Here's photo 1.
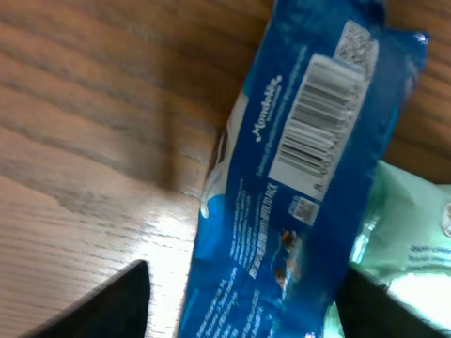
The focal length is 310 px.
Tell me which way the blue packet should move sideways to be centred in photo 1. left
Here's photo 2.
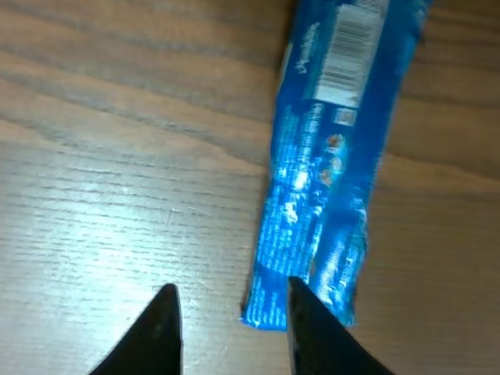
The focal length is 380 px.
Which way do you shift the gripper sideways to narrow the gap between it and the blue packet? right
